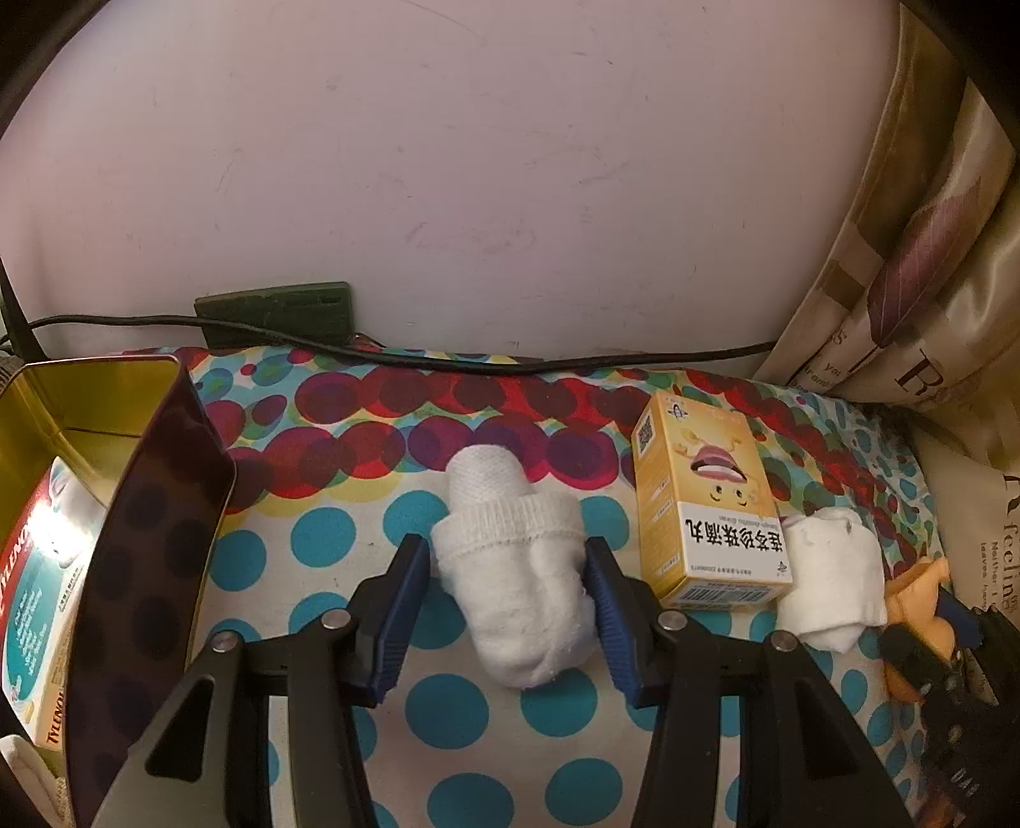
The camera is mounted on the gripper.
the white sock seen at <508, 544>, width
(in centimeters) 3.8 cm, roughly.
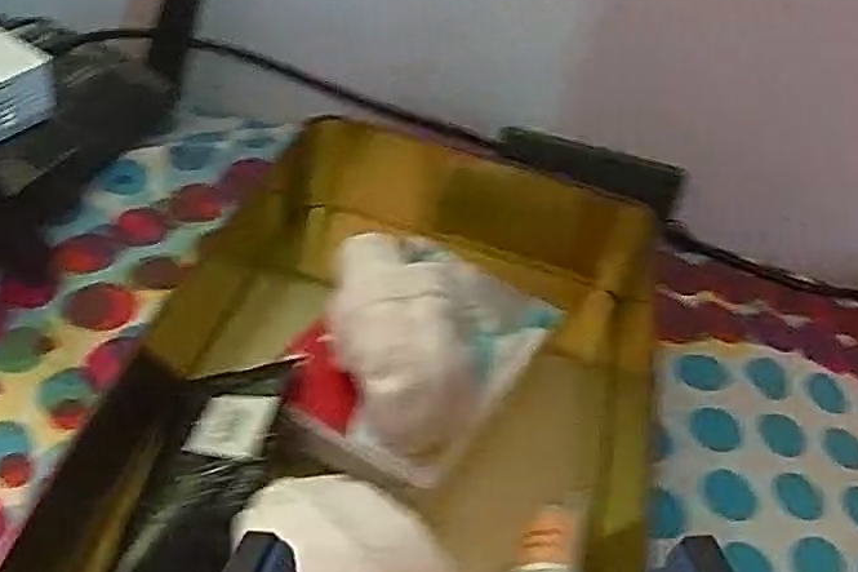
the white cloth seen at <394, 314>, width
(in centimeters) 4.1 cm, roughly.
